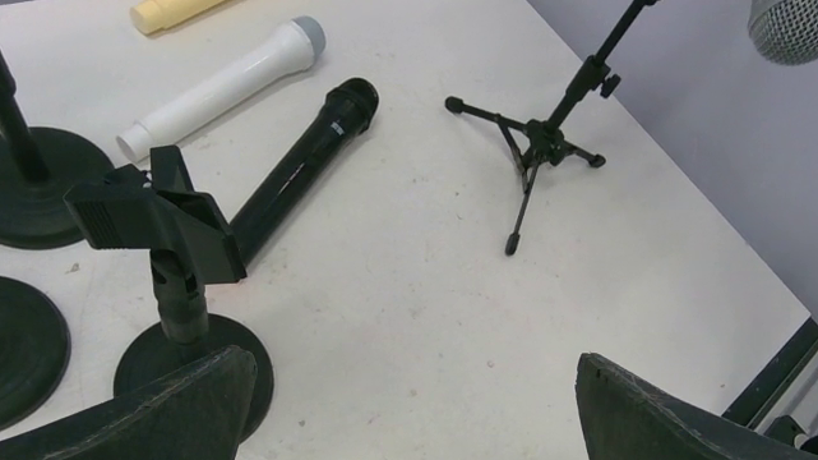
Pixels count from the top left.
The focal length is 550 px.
Operator: Rotate the picture 90 degrees anticlockwise: which edge, bottom or top, is the round-base stand at pixel 149,362 now closer to?
Robot: Bottom.
Operator: If I add a logo on one half, which half makes it overlap the mic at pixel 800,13, left or right?
Robot: Right.
